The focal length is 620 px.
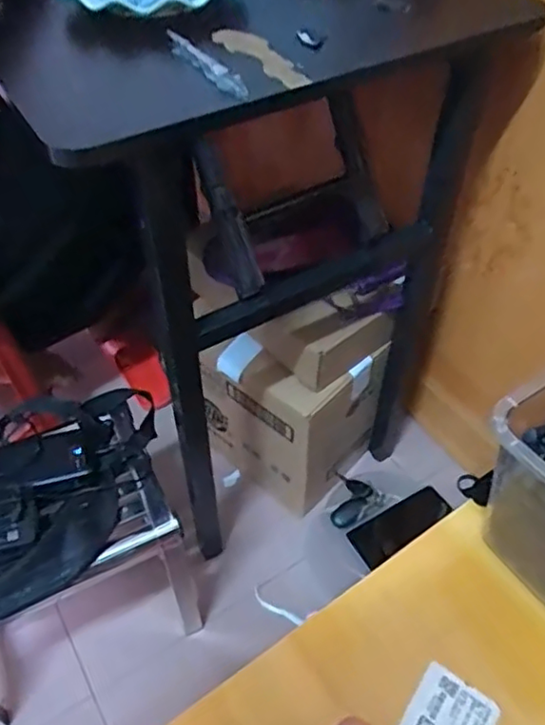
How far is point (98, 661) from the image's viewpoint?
909 millimetres

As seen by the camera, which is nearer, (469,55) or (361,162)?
(469,55)

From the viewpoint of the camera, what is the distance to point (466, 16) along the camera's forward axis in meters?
0.573

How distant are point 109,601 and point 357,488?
42.0cm

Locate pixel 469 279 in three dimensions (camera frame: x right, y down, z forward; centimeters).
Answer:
(28.1, -11.9, 88.5)

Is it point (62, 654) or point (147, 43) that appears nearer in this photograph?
point (147, 43)

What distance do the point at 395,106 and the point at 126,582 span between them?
0.766 metres

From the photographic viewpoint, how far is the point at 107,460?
2.440ft

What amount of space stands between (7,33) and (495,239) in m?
0.621

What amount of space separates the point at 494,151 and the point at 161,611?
80.0 cm

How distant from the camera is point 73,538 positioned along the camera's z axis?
69.0cm

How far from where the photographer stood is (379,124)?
0.626m

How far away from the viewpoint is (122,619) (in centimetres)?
95.1

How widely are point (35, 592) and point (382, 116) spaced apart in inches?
24.54

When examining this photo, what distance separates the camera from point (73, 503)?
0.705 metres

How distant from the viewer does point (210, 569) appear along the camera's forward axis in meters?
1.026

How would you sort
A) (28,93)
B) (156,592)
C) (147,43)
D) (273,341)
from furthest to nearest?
(156,592)
(273,341)
(28,93)
(147,43)

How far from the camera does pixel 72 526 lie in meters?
0.691

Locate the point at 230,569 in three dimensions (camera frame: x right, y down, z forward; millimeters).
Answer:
(-69, 341, 1026)

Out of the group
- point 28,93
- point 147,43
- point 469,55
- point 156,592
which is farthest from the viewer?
point 156,592

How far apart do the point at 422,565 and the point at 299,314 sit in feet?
1.523

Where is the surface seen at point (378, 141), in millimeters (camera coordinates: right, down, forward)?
(111, -233, 644)

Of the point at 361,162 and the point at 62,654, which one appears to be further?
the point at 62,654
